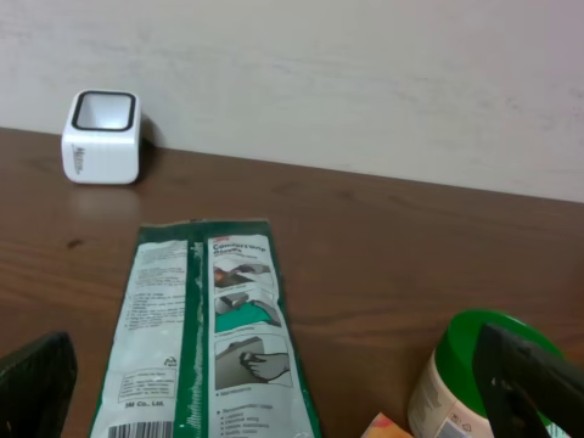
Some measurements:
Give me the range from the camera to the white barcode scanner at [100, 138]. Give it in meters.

Maybe 0.459 m.

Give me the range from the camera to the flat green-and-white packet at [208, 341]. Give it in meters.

Maybe 0.275 m.

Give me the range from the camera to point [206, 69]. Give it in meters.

Maybe 0.553 m.

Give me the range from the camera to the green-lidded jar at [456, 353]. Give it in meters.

Maybe 0.224 m.

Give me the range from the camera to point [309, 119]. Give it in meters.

Maybe 0.590 m.

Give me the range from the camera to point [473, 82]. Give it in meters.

Maybe 0.563 m.

